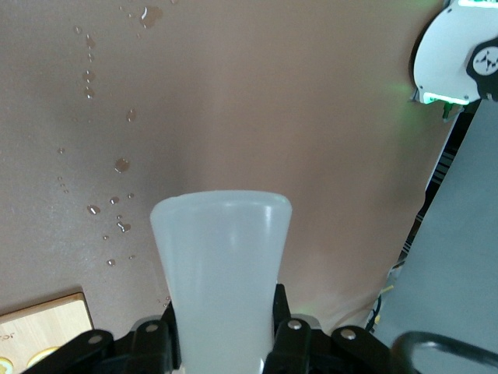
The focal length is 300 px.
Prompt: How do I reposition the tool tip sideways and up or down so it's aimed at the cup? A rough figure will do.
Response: Left: 2 mm, then up: 43 mm

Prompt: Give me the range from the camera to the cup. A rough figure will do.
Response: About 125 mm

